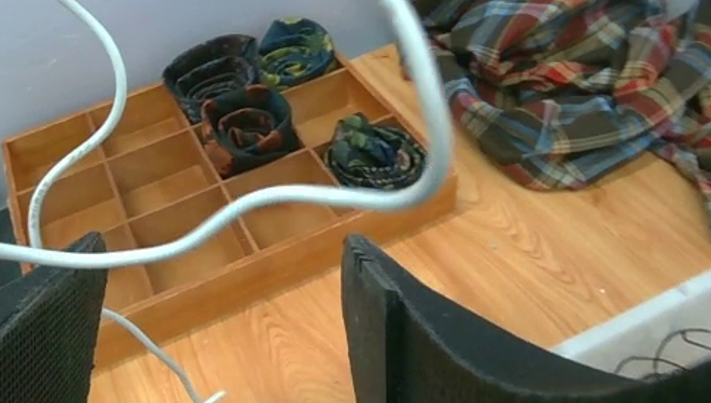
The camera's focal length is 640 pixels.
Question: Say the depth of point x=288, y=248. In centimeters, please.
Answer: 48 centimeters

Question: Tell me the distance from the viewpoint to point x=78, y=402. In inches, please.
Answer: 5 inches

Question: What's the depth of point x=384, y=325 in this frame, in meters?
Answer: 0.10 meters

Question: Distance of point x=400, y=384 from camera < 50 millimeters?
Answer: no

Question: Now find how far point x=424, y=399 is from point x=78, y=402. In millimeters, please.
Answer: 72 millimeters

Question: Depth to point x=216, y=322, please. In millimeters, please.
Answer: 489 millimeters

